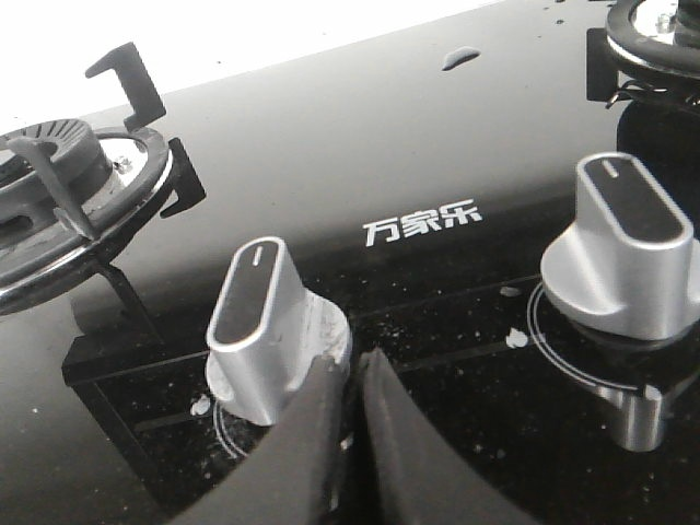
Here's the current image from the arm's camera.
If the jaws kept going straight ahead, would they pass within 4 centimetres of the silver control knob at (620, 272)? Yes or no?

no

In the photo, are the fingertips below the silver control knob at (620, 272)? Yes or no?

yes

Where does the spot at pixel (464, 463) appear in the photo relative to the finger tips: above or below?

below

